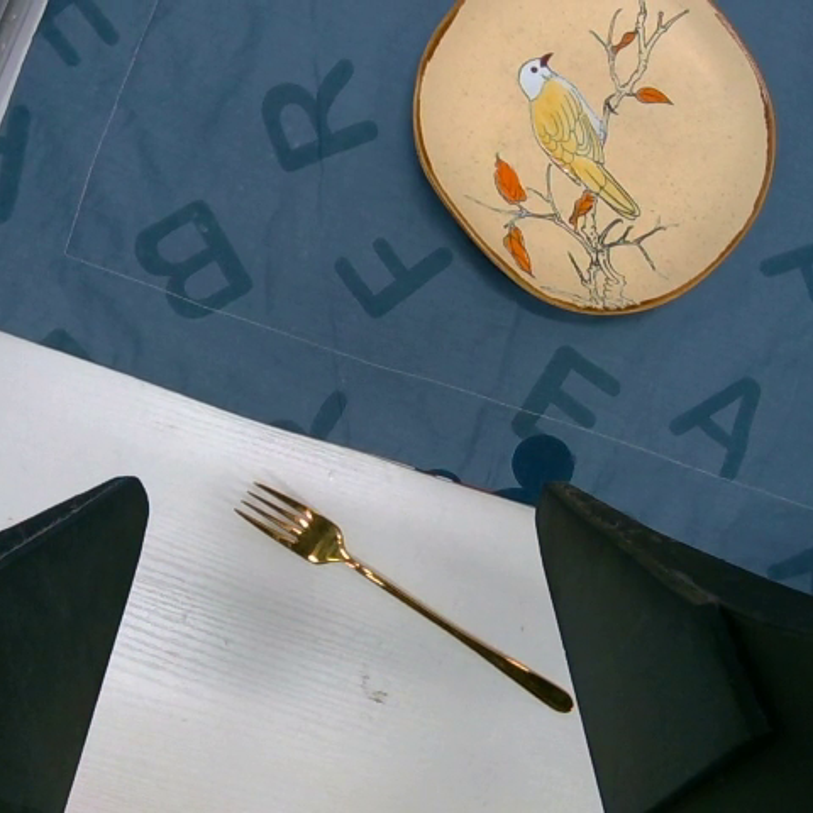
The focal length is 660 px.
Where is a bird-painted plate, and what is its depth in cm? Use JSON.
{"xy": [597, 134], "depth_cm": 36.5}
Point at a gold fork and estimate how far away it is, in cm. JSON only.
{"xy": [292, 524], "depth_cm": 34.3}
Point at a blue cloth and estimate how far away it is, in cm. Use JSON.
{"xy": [209, 219], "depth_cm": 34.3}
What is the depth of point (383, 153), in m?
0.356
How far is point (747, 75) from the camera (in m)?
0.361
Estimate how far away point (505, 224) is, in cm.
35.4
